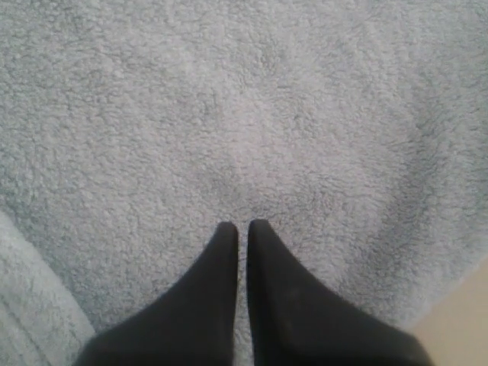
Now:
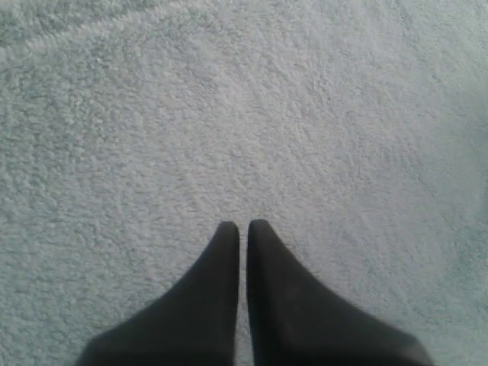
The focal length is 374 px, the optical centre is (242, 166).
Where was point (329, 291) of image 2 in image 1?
on the gripper
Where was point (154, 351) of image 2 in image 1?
on the gripper
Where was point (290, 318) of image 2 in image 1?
on the gripper
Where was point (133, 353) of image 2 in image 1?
on the gripper
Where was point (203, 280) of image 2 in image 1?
on the gripper
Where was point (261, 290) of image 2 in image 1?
on the gripper
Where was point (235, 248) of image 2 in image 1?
on the gripper
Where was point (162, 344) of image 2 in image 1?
on the gripper
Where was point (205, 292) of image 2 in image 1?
on the gripper
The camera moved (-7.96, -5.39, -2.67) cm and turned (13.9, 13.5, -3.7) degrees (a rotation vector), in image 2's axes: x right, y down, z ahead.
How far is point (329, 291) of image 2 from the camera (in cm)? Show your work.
In image 1: it moves with the camera, so can't triangulate
Estimated depth ~ 7.4 cm
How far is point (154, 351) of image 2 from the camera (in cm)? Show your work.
In image 1: it moves with the camera, so can't triangulate
Estimated depth ~ 5.1 cm
